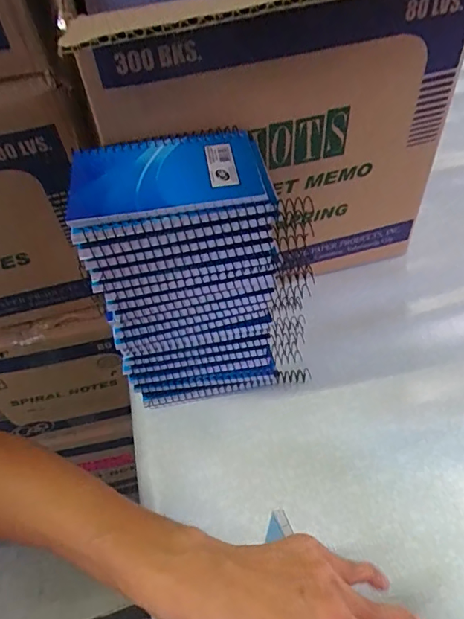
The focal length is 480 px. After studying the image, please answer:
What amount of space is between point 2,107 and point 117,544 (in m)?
0.384

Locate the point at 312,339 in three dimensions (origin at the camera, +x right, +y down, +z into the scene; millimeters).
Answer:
(79, 30, 472)

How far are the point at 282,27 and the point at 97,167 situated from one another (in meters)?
0.160

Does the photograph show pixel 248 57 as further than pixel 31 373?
No

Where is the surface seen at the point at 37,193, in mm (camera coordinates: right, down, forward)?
(-209, -124, 515)

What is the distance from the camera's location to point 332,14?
0.332m

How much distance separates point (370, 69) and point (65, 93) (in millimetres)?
277

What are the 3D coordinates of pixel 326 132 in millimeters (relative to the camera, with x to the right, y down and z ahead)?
(78, -147, 398)

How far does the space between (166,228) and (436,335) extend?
1.021 ft

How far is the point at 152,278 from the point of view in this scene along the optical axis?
1.133 feet

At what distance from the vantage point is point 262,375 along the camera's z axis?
45.1cm

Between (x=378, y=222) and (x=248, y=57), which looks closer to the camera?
(x=248, y=57)

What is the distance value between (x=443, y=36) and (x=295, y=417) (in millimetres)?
327

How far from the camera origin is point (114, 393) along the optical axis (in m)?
0.809

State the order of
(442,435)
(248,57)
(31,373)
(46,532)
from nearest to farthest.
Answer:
(46,532) → (248,57) → (442,435) → (31,373)

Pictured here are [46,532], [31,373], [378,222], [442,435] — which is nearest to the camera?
[46,532]

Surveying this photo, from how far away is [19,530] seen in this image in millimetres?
305

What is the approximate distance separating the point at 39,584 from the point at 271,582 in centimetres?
114.7

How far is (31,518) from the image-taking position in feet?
0.984

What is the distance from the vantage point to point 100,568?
0.271 meters

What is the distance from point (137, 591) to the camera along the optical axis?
257 millimetres

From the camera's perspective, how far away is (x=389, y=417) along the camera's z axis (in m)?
0.423
